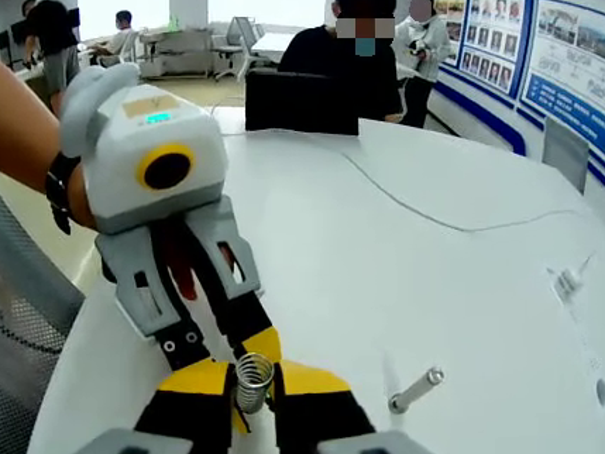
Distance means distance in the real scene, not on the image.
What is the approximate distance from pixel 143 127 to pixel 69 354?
0.201 metres

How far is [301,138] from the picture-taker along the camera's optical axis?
52.5 centimetres

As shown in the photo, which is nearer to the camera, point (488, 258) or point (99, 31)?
point (488, 258)

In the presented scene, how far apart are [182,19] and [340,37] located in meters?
3.874

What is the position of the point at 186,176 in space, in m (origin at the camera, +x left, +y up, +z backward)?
(0.055, 0.024, -0.134)

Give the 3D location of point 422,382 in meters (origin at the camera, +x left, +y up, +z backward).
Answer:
(-0.079, -0.097, -0.159)

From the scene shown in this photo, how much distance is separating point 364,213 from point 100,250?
30.4 cm

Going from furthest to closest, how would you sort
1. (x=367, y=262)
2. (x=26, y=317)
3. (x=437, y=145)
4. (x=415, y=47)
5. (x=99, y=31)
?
(x=99, y=31) → (x=415, y=47) → (x=437, y=145) → (x=367, y=262) → (x=26, y=317)

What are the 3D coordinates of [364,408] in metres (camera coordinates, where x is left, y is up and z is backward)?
(-0.051, -0.132, -0.187)

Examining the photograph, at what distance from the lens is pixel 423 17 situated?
171.2 cm

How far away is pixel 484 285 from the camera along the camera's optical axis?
0.299 meters

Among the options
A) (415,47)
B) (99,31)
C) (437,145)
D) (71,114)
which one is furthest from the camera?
(99,31)

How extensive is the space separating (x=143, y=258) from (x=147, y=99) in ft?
0.270

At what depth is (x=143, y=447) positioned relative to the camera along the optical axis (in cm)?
4.4

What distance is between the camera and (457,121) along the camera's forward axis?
301.4 centimetres

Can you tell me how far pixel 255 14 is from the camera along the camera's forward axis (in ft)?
11.097

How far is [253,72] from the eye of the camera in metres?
0.445

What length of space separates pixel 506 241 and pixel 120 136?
1.557ft

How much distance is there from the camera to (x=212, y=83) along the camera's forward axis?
3.728 meters

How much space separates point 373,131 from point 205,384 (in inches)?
24.38

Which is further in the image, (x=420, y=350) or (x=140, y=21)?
(x=140, y=21)

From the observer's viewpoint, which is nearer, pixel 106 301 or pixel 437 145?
pixel 106 301

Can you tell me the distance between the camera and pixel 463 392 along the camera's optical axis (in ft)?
0.651
